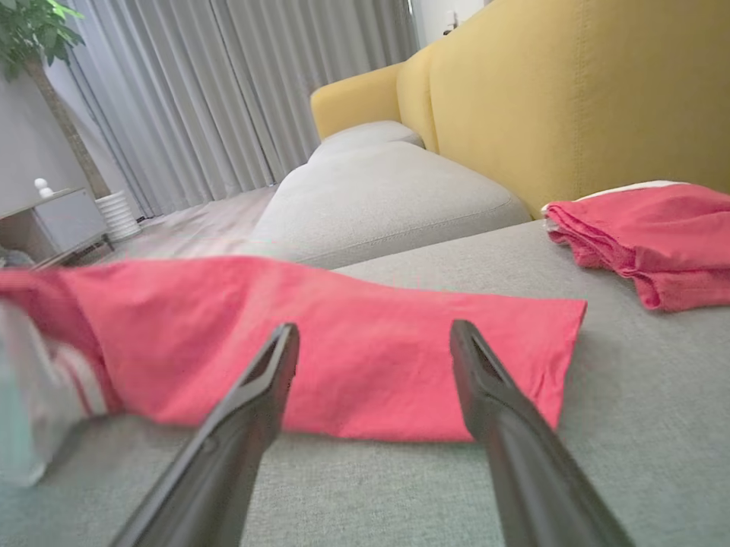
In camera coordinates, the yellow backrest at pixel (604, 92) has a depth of 20 in.
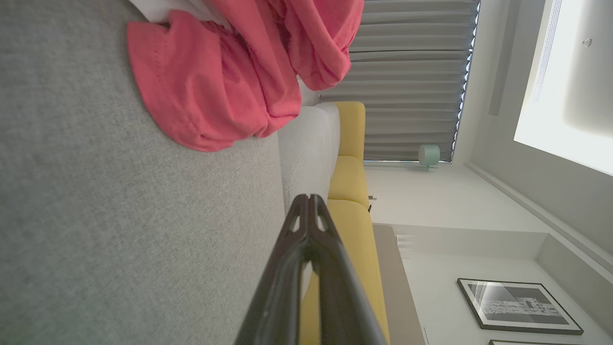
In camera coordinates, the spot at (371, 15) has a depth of 119 in.
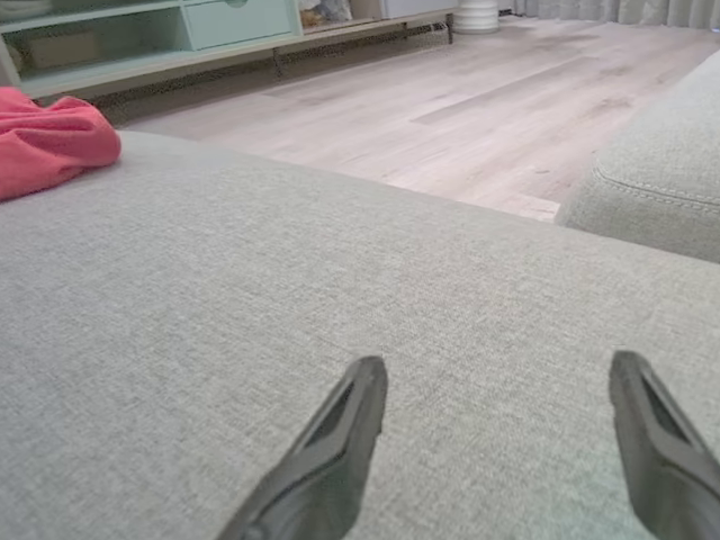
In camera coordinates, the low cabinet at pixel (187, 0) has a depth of 80 in.
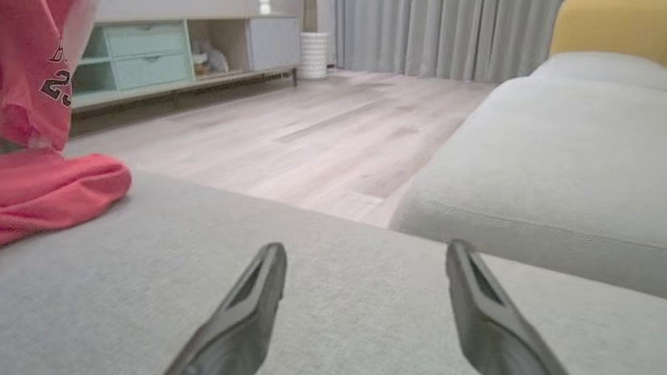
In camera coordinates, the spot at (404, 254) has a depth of 12 in.
